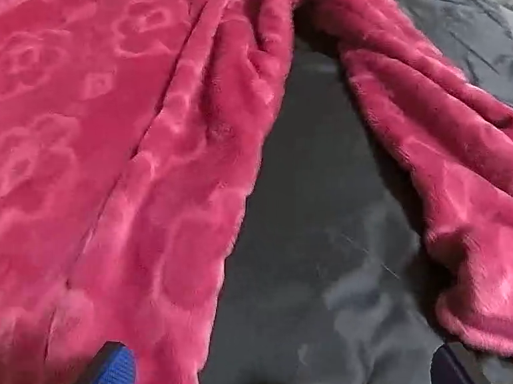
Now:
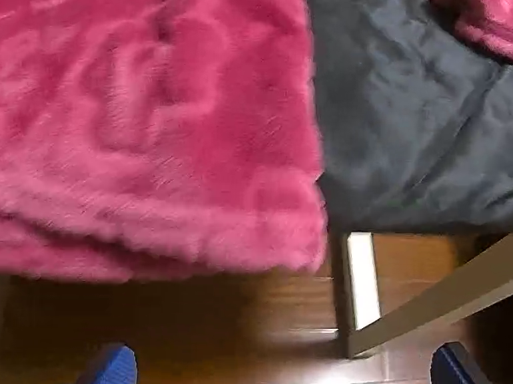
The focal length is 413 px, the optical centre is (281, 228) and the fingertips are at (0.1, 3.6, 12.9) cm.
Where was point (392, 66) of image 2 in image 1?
out of view
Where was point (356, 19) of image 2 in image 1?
[301, 303]
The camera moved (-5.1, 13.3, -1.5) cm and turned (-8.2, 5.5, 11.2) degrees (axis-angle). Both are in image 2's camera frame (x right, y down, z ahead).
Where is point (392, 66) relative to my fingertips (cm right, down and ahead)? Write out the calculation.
Same point in image 1: out of view, so can't triangulate
Depth ~ 20.9 cm
Right of the camera ~ 6.1 cm
Down from the camera ~ -9.0 cm
From the fingertips = (right, down, depth) - fingertips = (6.1, -9.0, 20.9) - (0.1, 3.6, 12.9) = (6.0, -12.6, 8.0) cm
If I closed now, would that point be between the fingertips? no
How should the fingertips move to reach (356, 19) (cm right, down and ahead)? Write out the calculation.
Same point in image 1: (301, 303)
Lens distortion: too large to triangulate
Depth ~ 22.5 cm
Right of the camera ~ 4.5 cm
Down from the camera ~ -12.7 cm
From the fingertips = (right, down, depth) - fingertips = (4.5, -12.7, 22.5) - (0.1, 3.6, 12.9) = (4.4, -16.3, 9.6) cm
If I closed now, would that point be between the fingertips? no
